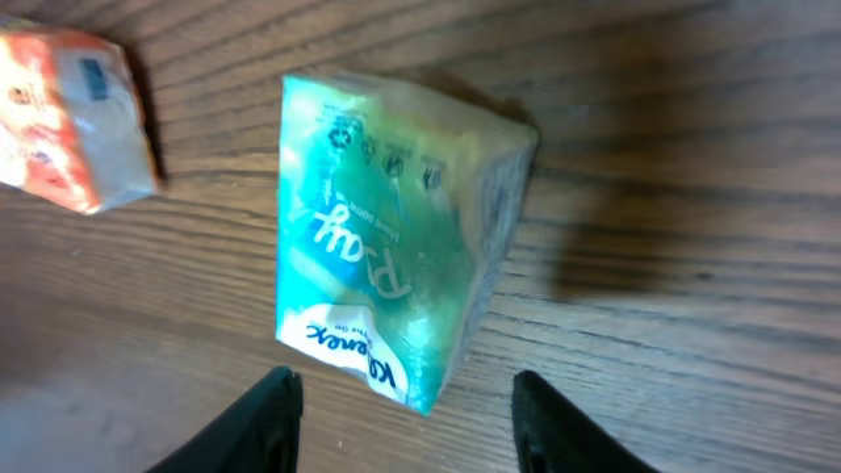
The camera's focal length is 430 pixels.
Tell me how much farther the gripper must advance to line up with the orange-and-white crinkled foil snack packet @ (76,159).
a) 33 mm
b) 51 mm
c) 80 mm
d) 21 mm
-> b) 51 mm
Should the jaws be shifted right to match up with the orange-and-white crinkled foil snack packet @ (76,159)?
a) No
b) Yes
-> a) No
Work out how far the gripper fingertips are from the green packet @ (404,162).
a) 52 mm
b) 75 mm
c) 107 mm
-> a) 52 mm
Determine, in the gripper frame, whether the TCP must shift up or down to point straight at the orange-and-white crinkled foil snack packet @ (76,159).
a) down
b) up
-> b) up
